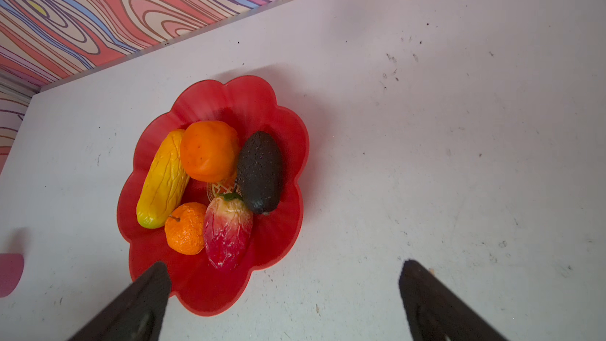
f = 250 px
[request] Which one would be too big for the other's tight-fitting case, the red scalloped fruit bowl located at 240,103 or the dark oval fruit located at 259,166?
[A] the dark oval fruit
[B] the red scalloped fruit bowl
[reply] B
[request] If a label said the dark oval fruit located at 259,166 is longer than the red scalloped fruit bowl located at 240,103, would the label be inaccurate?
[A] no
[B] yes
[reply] B
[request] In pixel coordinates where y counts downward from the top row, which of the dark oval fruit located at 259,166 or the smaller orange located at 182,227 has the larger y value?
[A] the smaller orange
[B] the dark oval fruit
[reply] A
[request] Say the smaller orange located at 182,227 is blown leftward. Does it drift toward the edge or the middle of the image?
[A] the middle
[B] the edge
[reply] B
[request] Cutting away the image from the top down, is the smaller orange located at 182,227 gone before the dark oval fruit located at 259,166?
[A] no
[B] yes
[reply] A
